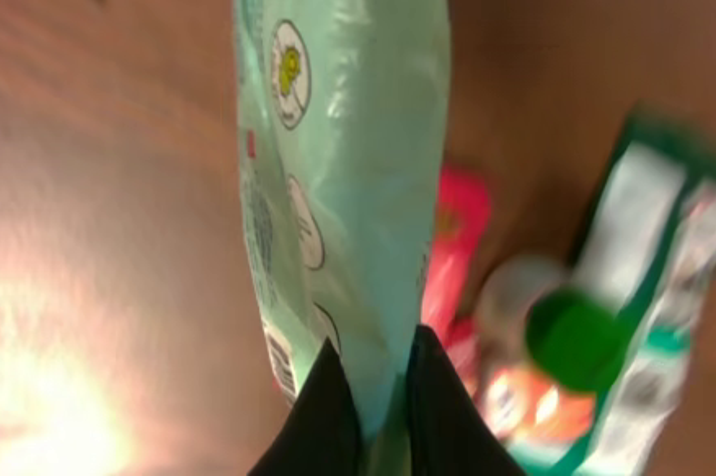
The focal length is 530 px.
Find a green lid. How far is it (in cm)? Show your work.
Location: (578, 339)
Edges: (530, 311), (619, 371)
Span in pixels = √((619 - 530)² + (371 - 311)²) = 107 px
Actual span ≈ 6.4 cm
Distance from the camera = focal length × actual span / span in pixels = 530 × 6.4 / 107 = 31.7 cm
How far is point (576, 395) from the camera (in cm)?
31.6
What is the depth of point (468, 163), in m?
0.362
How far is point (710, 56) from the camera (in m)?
0.403
